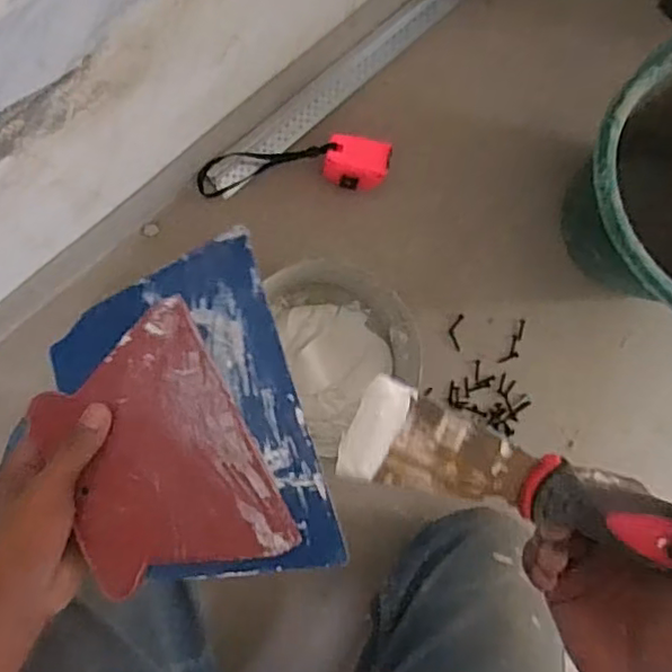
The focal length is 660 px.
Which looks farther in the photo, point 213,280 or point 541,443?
point 541,443

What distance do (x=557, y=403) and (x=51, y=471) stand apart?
562 millimetres

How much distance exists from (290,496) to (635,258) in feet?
1.26

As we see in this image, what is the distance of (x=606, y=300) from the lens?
0.77 meters

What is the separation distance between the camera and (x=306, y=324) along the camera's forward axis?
0.70 m

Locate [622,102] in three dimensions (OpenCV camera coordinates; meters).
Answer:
(0.250, -0.206, 0.607)

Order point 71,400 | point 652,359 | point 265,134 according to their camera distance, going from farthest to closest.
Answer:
point 652,359 → point 265,134 → point 71,400

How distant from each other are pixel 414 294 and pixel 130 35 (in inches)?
17.92

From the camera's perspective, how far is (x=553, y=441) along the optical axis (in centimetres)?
75.7

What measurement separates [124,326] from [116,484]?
0.10 metres

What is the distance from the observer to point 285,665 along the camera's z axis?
712mm

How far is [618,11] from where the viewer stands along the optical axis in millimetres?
753

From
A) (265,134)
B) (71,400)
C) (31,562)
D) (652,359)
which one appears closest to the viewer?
(31,562)

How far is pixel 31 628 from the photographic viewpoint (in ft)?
1.23

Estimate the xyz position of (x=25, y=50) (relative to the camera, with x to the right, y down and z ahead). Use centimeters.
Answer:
(-15.1, -13.9, 30.5)

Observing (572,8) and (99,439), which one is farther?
(572,8)

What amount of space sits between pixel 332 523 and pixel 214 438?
0.290ft

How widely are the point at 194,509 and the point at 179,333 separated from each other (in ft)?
0.36

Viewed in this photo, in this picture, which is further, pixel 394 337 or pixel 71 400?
pixel 394 337

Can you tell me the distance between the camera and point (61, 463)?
38.0cm

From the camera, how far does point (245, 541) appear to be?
0.40m

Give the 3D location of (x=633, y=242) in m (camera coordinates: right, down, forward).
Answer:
(0.255, -0.081, 0.601)

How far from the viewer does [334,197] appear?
2.437 feet
